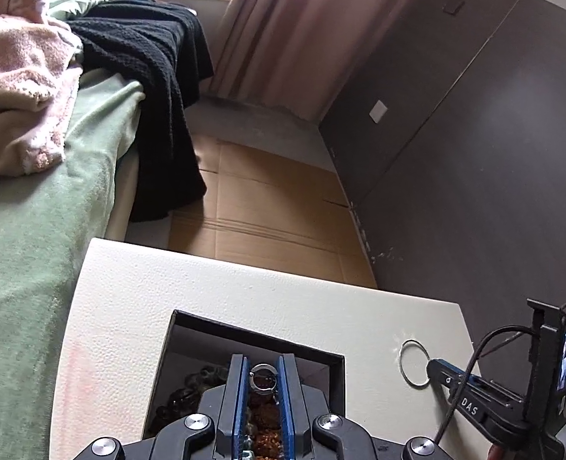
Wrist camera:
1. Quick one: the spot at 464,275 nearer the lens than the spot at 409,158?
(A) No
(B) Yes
(B)
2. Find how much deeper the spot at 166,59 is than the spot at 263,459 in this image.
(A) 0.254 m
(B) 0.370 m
(B)
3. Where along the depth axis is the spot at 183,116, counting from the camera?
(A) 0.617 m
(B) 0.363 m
(A)
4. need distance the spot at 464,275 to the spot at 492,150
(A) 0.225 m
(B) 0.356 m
(B)
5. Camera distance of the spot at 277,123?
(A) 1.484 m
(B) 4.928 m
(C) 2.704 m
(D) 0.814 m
(A)
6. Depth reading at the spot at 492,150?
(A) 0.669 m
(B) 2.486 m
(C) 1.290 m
(A)
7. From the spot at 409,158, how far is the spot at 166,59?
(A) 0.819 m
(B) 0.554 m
(A)
